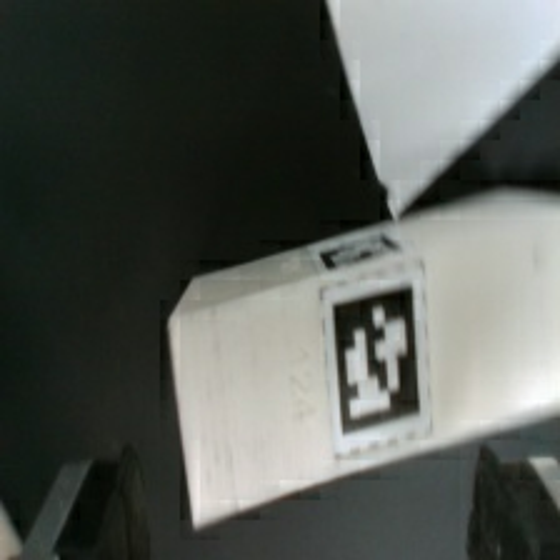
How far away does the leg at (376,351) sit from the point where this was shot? Approximately 0.099 meters.
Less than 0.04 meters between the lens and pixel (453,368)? no
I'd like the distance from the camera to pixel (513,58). That's 0.123 meters.
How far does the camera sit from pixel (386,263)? Approximately 0.097 meters.
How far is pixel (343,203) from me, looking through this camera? The depth is 0.125 meters.
